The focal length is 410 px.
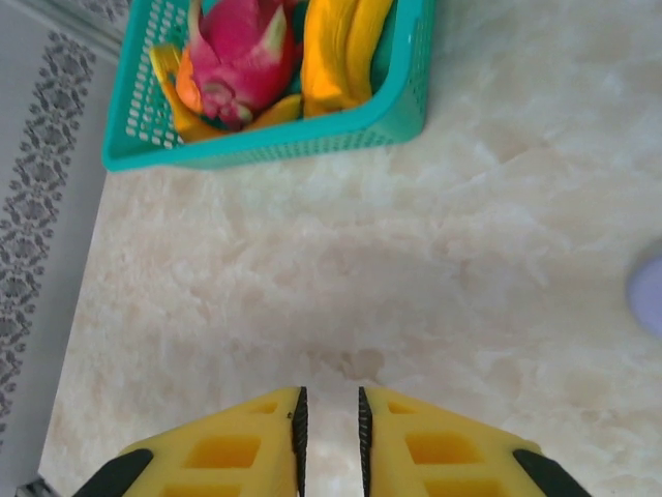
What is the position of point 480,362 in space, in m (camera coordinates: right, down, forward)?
(0.100, 0.074, 0.272)

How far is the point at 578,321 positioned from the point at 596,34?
18.9 cm

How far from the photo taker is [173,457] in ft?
0.202

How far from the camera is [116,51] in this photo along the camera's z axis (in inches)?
26.92

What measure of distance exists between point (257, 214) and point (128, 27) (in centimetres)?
25.3

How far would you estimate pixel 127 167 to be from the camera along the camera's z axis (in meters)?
0.390

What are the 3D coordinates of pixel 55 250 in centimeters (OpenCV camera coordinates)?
(-43.9, -0.5, 64.1)

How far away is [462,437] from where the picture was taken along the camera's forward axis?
0.223 ft

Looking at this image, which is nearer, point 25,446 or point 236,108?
point 236,108

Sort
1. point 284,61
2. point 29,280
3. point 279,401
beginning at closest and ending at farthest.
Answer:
1. point 279,401
2. point 284,61
3. point 29,280

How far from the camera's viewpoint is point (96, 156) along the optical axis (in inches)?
26.84

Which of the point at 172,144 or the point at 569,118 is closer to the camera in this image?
the point at 569,118

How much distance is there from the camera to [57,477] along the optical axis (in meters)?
0.560

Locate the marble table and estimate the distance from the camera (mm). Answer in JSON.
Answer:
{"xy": [340, 259], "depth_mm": 354}

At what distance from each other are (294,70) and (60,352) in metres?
0.588

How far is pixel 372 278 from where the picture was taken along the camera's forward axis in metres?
0.332

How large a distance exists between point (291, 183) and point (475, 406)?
0.256 meters

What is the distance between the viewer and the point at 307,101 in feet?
1.125
